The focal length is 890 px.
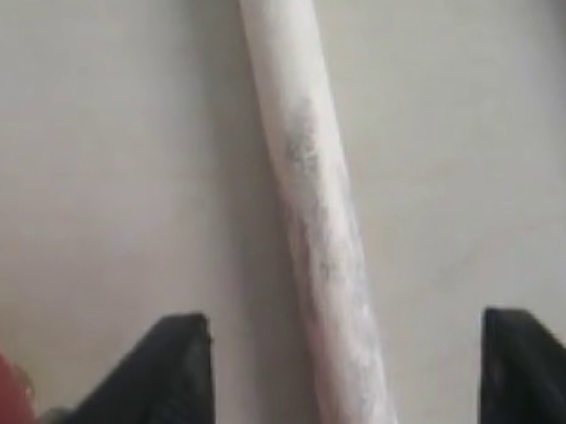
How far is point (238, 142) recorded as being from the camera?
16.6 centimetres

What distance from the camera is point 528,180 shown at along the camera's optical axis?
0.17m

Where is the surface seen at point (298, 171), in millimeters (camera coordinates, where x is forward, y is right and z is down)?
(163, 3, -7)

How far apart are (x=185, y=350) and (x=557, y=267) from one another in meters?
0.09

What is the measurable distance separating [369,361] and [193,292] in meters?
0.04

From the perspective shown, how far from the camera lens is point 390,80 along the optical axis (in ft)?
0.54

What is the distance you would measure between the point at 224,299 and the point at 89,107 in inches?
1.71

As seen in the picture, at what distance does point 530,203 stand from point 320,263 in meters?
0.04

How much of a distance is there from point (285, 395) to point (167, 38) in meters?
0.07

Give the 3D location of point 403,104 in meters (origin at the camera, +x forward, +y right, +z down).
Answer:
(0.166, 0.023, -0.020)

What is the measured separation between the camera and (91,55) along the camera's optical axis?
0.545ft

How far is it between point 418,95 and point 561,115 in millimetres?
27

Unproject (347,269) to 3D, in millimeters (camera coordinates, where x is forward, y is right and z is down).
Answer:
(165, 12, 10)

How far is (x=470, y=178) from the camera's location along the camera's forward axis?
166mm

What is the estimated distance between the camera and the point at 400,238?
16.7cm

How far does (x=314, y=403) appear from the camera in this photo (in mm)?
168

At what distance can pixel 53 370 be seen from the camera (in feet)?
0.55

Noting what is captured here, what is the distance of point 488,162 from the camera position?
0.17 metres
